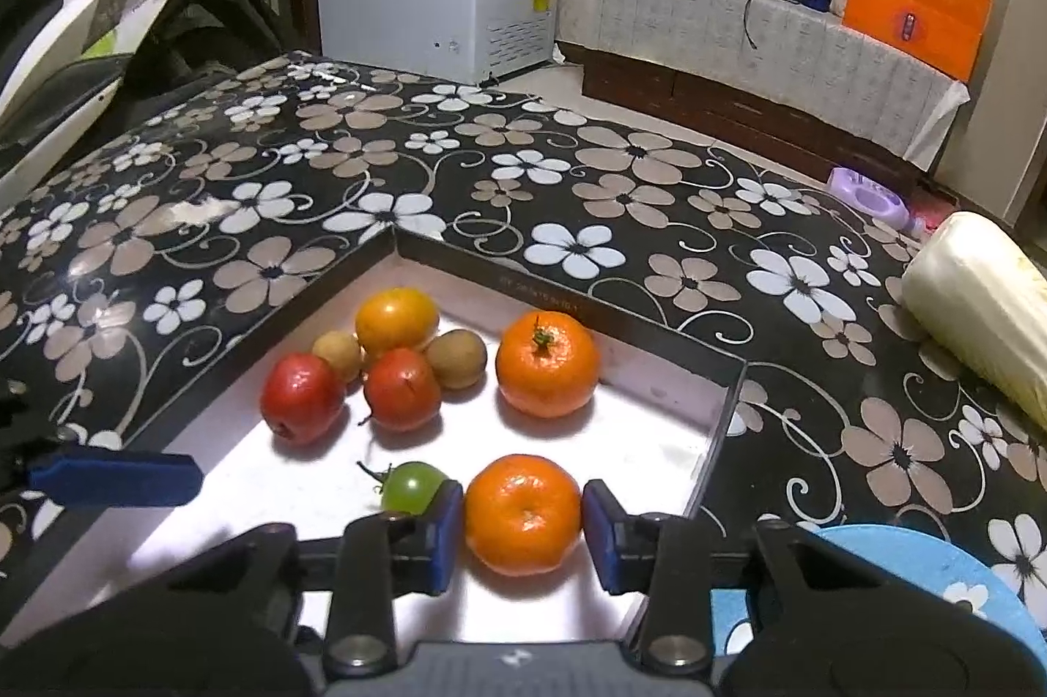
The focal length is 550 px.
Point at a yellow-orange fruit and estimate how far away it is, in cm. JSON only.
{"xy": [397, 321], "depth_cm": 22.5}
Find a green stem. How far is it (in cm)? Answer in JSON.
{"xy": [544, 342], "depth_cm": 20.3}
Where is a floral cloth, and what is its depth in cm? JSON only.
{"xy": [276, 167], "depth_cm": 38.3}
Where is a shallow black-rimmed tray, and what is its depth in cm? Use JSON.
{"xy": [724, 403], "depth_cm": 20.0}
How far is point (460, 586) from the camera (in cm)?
17.5
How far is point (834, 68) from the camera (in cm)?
119.4
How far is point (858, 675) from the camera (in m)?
0.043
